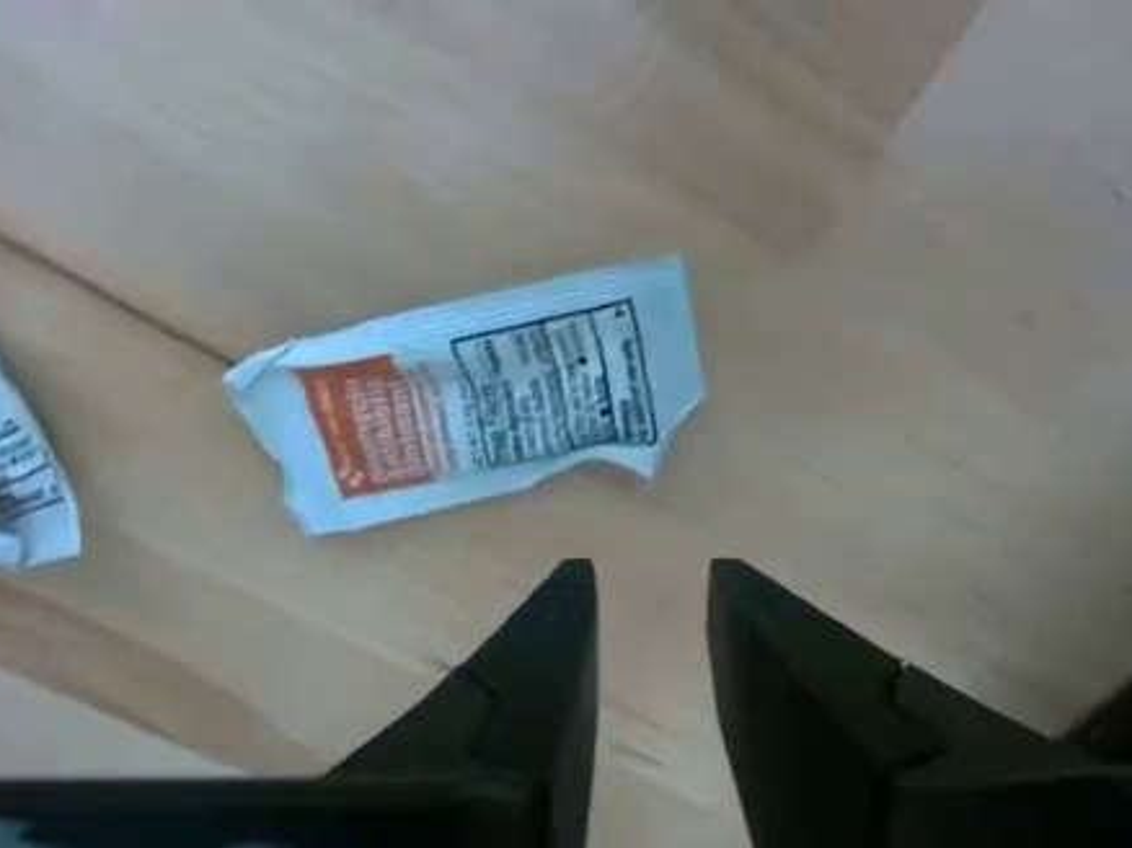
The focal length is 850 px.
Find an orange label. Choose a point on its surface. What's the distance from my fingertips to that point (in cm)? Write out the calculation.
Where the fingertips would meet: at (672, 609), depth ~ 10.9 cm
Orange label: at (368, 427), depth ~ 12.1 cm
Forward = object depth - fingertip depth = 12.1 - 10.9 = 1.2 cm
Right of the fingertips ~ -4.2 cm
Down from the fingertips ~ -2.4 cm
Total distance = sqrt(forward**2 + right**2 + down**2) = sqrt(1.2**2 + (-4.2)**2 + (-2.4)**2) = 5.0 cm
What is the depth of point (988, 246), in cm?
10.1
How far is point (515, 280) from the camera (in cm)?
10.8
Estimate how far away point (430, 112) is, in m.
0.10
